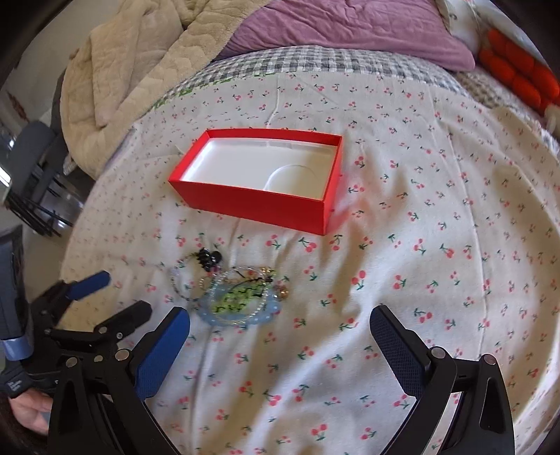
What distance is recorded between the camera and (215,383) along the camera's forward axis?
0.559 ft

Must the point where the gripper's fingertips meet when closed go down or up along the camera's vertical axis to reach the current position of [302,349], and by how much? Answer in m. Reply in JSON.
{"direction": "down", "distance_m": 0.049}

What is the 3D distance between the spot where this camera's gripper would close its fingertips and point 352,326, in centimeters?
7.6

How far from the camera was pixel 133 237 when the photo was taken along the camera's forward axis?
0.266 m

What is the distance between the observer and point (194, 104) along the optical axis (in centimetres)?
35.6

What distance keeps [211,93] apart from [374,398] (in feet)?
1.749

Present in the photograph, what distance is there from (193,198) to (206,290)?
0.357 feet

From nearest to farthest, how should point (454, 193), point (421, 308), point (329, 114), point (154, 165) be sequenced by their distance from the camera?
1. point (421, 308)
2. point (454, 193)
3. point (329, 114)
4. point (154, 165)

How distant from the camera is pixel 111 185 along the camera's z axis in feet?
1.193

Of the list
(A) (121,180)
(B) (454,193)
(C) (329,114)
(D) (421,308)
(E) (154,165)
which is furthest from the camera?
(A) (121,180)

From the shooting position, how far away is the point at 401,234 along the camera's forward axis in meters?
0.181

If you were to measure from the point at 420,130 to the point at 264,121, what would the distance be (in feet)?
0.784

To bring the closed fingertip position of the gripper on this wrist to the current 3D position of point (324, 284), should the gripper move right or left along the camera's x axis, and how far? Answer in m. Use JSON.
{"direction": "right", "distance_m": 0.039}

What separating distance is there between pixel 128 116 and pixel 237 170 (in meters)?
0.503

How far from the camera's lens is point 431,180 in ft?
0.695

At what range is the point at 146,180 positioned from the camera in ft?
1.021

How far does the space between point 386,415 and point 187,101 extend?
596 millimetres

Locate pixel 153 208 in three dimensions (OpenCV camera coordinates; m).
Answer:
(-0.185, -0.054, 0.272)

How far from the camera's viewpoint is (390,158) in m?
0.231

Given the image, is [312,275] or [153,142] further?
[153,142]

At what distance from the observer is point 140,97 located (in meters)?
0.406

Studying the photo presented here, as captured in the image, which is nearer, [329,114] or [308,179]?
[308,179]

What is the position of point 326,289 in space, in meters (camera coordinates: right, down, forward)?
(0.041, 0.039, 0.190)

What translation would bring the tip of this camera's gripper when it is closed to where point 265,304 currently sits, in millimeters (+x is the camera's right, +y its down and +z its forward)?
(-16, 19, 72)

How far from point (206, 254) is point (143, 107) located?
1.684ft

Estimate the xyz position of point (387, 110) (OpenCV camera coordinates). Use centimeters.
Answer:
(16.5, -21.0, 25.6)

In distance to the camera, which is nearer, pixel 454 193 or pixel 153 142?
pixel 454 193
